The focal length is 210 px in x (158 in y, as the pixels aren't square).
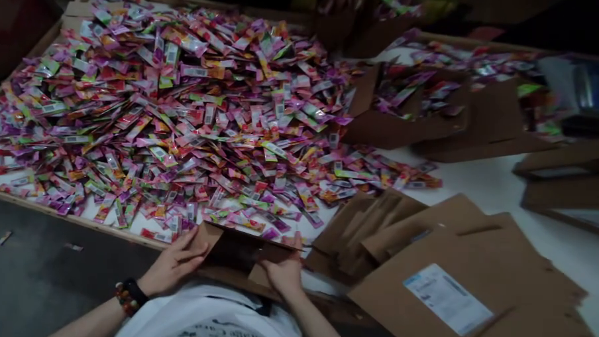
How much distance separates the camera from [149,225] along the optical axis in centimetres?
48.7

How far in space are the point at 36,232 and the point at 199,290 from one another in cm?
142.2

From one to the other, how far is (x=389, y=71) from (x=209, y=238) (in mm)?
696

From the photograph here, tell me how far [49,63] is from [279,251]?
806 millimetres

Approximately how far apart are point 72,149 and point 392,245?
2.687 feet

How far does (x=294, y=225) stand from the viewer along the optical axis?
66.1 cm

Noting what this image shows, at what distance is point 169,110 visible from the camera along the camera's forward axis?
457mm

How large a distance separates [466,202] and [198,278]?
1.841ft

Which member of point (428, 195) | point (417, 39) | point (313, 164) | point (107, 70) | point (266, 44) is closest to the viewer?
point (107, 70)

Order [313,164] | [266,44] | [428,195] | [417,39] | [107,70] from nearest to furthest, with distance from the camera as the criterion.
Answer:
[107,70], [266,44], [313,164], [428,195], [417,39]

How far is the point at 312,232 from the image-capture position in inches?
26.65

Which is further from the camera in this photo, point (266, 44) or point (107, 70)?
point (266, 44)

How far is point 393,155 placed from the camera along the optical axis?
85.6 cm

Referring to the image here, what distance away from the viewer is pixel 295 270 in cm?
40.9

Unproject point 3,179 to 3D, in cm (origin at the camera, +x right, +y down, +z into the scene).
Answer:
(-88.2, 4.5, 32.0)

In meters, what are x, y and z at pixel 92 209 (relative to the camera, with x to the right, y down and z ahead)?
(-0.585, 0.168, 0.429)

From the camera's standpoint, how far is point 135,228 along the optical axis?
1.542 ft

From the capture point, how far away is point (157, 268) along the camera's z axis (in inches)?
10.80

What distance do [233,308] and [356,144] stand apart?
0.683m

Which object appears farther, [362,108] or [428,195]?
[428,195]

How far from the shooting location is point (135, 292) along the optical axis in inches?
9.37

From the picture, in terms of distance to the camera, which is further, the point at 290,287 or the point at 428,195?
the point at 428,195

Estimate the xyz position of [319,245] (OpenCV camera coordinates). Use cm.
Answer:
(4.2, 26.2, 61.2)
